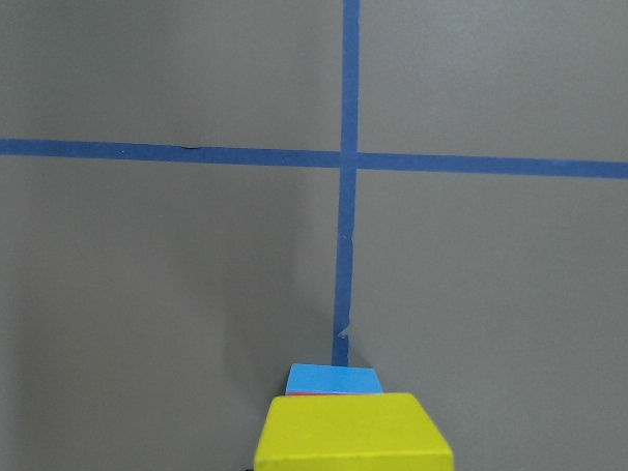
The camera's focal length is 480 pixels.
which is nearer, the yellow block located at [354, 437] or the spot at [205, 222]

yellow block located at [354, 437]

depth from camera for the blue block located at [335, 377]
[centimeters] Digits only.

26.9

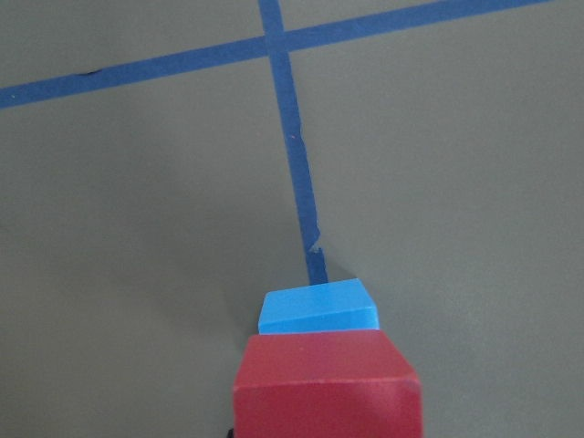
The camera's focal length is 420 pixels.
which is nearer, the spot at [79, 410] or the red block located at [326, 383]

red block located at [326, 383]

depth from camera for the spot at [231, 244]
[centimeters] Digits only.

22.2

